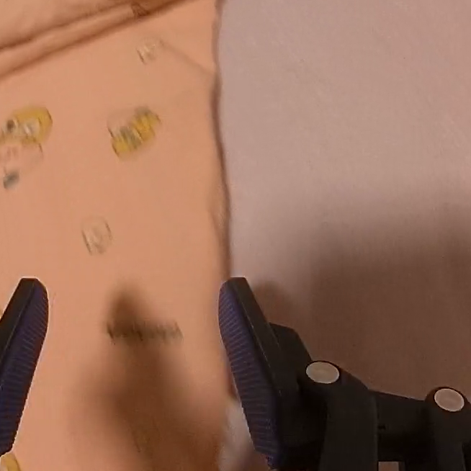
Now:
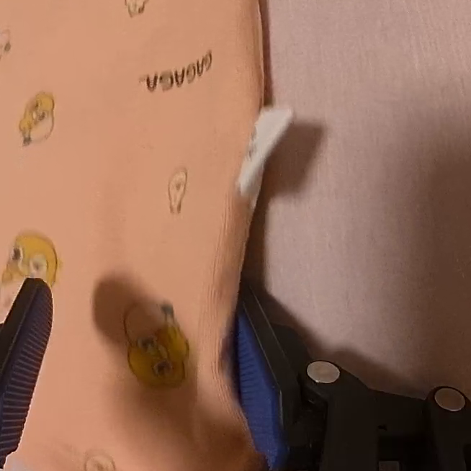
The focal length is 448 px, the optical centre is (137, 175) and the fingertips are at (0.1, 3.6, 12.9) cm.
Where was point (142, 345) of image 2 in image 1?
out of view
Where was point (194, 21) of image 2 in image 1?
[160, 285]
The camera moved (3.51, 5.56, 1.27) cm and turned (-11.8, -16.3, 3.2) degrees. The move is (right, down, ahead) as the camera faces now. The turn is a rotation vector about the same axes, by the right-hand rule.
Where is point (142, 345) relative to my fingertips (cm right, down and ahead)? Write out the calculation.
Same point in image 1: out of view, so can't triangulate
Depth by eye ≈ 12.1 cm
Right of the camera ≈ 0.2 cm
Down from the camera ≈ 4.8 cm
Offset = (right, down, depth) − fingertips = (0.2, 4.8, 12.1) − (0.1, 3.6, 12.9) = (0.1, 1.2, -0.8) cm
Between the fingers? yes
